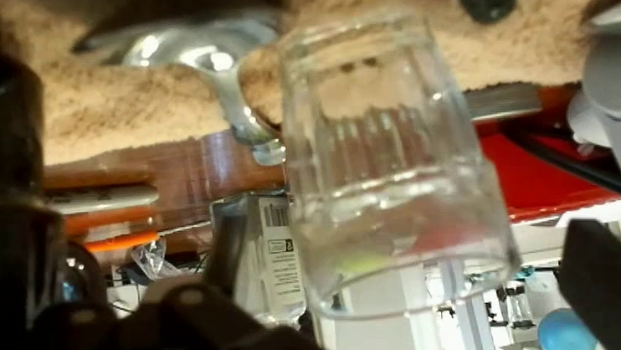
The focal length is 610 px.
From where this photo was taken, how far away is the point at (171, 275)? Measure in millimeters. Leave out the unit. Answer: 567
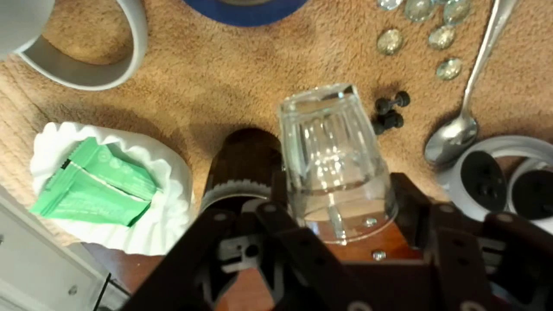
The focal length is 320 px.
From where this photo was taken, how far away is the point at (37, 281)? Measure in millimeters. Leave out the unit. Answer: 1524
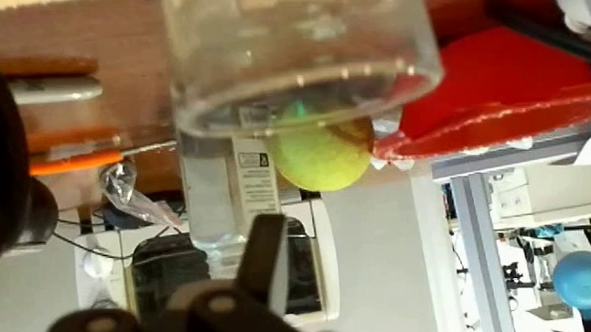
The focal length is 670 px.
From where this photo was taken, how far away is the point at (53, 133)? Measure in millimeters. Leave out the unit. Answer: 426
